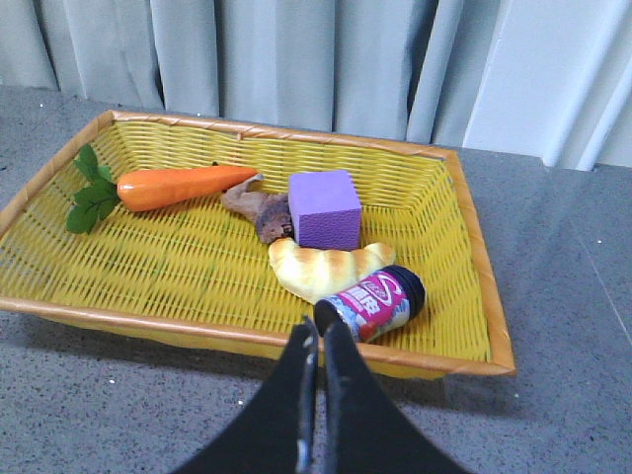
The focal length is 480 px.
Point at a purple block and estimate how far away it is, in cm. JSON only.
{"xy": [326, 209], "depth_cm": 43.7}
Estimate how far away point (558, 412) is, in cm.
37.5
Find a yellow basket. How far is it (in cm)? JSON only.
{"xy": [179, 276], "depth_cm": 43.8}
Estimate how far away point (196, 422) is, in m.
0.34
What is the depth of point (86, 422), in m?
0.33
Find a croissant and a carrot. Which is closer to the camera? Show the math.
Croissant: at (312, 274), depth ≈ 40.8 cm
Carrot: at (143, 190), depth ≈ 47.8 cm
Compare the depths: 40.8 < 47.8
Closer: croissant
